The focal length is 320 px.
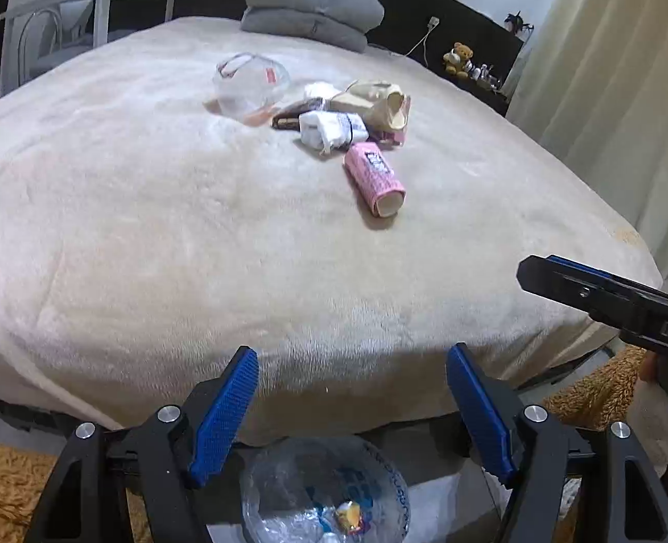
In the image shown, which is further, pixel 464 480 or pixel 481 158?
pixel 464 480

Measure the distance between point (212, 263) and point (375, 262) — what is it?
0.373ft

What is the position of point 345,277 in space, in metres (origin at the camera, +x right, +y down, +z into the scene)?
(0.007, 0.004, 0.215)

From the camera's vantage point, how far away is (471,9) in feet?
4.898

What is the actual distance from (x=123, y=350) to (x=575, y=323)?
43.8cm

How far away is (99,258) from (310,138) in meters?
0.207

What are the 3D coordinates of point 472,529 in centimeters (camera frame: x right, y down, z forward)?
(28.2, 55.1, 46.2)

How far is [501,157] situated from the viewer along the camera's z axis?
1.626 feet

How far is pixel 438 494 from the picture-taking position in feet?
1.711

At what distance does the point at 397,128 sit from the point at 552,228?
258 millimetres

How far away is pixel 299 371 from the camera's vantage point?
7.51 inches

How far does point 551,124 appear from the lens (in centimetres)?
147.8

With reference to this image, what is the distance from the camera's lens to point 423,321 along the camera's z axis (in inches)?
8.61

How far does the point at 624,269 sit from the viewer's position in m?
0.394

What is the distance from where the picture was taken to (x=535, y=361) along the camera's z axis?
310mm

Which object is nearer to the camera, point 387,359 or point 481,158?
point 387,359

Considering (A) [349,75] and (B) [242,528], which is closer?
(B) [242,528]

